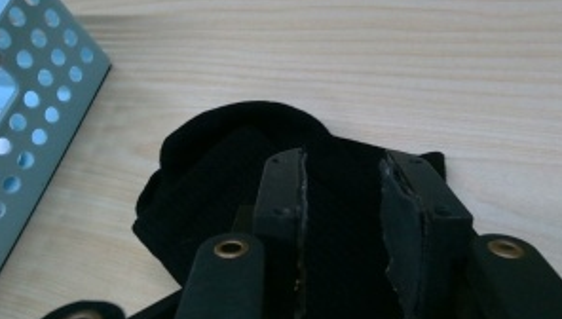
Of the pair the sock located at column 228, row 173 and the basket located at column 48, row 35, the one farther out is the basket.
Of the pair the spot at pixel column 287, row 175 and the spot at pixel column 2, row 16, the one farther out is the spot at pixel column 2, row 16.
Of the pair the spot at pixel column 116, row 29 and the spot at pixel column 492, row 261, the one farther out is the spot at pixel column 116, row 29.
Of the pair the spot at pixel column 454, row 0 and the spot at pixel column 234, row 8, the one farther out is the spot at pixel column 234, row 8.
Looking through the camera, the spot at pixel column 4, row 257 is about 23.4 cm away.
